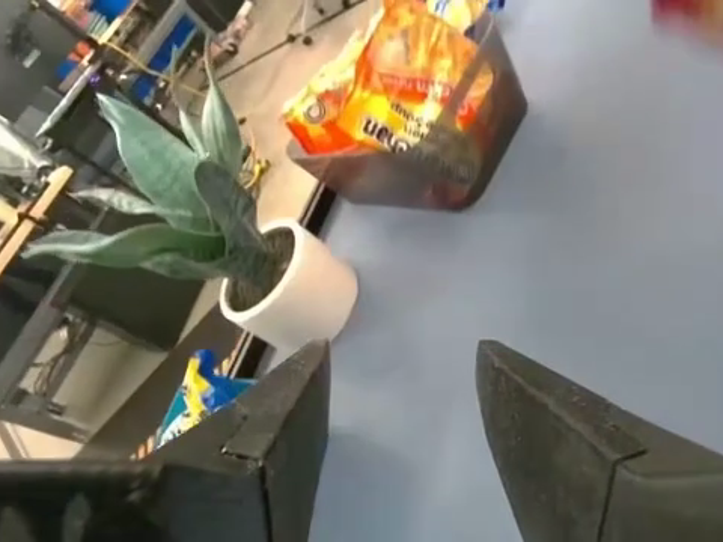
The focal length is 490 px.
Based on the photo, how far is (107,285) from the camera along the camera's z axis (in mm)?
2305

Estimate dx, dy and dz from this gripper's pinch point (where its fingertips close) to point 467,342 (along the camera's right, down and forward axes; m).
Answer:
(0.060, 0.027, 0.213)

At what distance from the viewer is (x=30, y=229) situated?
7.871 ft

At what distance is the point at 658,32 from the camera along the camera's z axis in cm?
35.8

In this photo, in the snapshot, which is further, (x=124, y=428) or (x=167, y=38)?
(x=167, y=38)

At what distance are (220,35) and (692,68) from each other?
17.057 feet

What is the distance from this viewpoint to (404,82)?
35.0 centimetres

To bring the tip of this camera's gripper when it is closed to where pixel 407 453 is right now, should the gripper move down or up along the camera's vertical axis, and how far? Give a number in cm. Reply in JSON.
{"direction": "down", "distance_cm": 9.6}

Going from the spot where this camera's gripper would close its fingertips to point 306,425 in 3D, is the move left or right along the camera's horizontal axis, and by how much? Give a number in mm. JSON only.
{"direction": "left", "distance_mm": 19}

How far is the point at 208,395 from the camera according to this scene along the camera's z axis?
33.9 centimetres

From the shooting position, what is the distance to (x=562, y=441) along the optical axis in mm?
69

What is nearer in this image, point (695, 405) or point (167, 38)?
point (695, 405)

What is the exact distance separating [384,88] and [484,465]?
255 mm

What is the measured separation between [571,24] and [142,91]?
342.6 cm

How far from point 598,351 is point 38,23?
11.756ft

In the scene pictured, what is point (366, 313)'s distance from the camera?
1.323ft

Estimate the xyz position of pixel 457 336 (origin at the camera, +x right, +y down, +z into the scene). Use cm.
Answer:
(6.5, 4.5, 33.1)

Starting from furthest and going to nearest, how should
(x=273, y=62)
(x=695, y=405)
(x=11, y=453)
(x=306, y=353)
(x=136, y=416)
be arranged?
(x=273, y=62) → (x=11, y=453) → (x=136, y=416) → (x=695, y=405) → (x=306, y=353)

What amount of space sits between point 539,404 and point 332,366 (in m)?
0.330

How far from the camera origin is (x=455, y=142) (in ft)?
1.167

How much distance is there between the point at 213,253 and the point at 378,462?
0.189 meters

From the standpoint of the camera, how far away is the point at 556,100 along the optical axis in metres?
0.391

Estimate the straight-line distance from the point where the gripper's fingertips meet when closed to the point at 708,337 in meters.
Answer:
0.201

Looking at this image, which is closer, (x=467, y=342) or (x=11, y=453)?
(x=467, y=342)

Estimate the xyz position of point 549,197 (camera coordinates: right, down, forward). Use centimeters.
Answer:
(13.2, -5.1, 34.3)

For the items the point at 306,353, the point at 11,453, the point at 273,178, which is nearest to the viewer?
the point at 306,353

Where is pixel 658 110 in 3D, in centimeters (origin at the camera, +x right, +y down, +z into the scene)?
(19.7, -10.6, 32.2)
